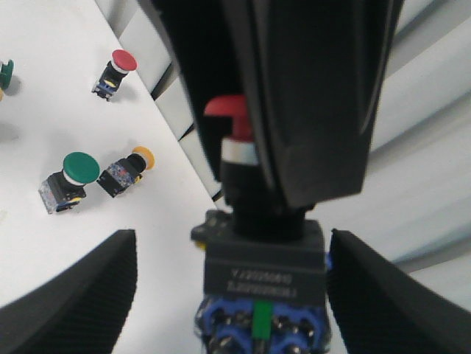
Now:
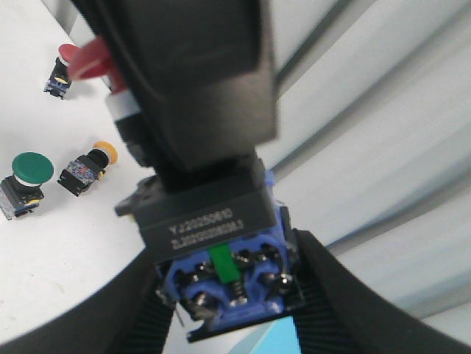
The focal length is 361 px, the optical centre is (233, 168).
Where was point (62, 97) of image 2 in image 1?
[108, 99]
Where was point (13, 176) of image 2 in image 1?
[61, 173]
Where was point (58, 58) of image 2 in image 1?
[110, 62]
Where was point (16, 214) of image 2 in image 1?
[57, 210]
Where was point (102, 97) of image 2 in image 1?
[144, 104]
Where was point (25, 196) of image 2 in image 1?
[69, 193]
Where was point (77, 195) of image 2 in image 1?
[113, 196]
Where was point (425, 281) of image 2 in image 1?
hidden
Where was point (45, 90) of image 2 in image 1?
[93, 90]
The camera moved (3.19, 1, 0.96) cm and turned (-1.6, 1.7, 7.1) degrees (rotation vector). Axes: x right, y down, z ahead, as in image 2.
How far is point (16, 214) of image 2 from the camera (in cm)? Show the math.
Same point in image 1: (57, 210)
Lens distortion: small
With the camera's turn undone = (57, 210) rotated by (1.6, -1.7, -7.1) degrees = (50, 223)
Parallax in x = 50 - 16 = 34 px
Pixels from centre = 50 - 233 = -183 px
Depth = (focal length × move right - pixels from centre × move ahead) / parallax = (361 × 3.19 - (-183) × 0.96) / 34 = (1151.59 - (-175.68)) / 34 = 1327.27 / 34 = 39.0 cm
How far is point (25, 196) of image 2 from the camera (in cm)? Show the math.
Same point in image 1: (69, 193)
Lens distortion: small
With the camera's turn undone = (69, 193) rotated by (1.6, -1.7, -7.1) degrees = (60, 204)
Parallax in x = 60 - 25 = 35 px
Pixels from centre = 60 - 233 = -173 px
Depth = (focal length × move right - pixels from centre × move ahead) / parallax = (361 × 3.19 - (-173) × 0.96) / 35 = (1151.59 - (-166.08)) / 35 = 1317.67 / 35 = 37.6 cm
